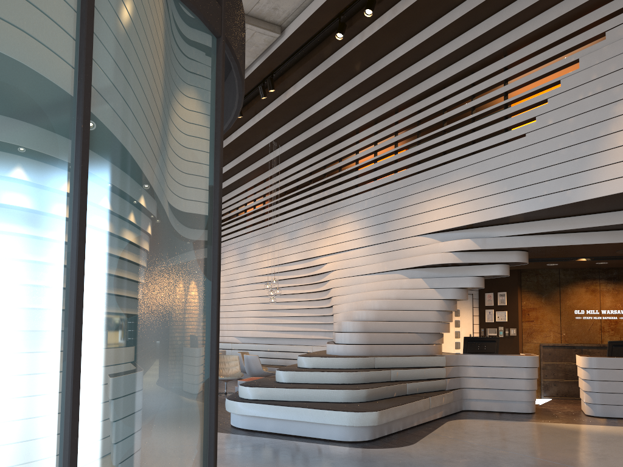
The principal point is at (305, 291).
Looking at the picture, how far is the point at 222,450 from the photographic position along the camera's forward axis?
571 cm

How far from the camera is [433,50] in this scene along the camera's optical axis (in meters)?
8.22

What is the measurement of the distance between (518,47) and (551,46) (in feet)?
1.64

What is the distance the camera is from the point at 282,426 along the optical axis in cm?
662

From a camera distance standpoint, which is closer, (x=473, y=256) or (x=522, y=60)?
(x=522, y=60)

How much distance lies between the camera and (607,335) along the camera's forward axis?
10197 mm

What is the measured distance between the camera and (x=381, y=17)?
7.93 metres

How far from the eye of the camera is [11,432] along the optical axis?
127 centimetres

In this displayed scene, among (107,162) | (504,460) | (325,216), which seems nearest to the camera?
(107,162)

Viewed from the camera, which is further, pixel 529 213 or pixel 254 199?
pixel 254 199

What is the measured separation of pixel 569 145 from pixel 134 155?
21.3ft

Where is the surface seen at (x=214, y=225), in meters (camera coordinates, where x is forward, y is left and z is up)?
(1.96, 0.33, 0.24)

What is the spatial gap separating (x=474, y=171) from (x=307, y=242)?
15.7ft

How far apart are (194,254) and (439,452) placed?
468 cm

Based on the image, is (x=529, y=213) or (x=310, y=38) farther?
(x=310, y=38)

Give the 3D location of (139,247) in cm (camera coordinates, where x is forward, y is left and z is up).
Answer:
(159, 49, 13)

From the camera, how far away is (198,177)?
187 centimetres

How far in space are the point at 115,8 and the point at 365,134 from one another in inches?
366

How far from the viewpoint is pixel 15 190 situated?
130 centimetres

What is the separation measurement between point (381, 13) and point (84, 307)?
786cm

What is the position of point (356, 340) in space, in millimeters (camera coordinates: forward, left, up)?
(8187, -787, -744)

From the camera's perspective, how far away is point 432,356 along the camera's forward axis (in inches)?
326

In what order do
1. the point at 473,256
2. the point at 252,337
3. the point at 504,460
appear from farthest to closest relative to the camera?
the point at 252,337
the point at 473,256
the point at 504,460
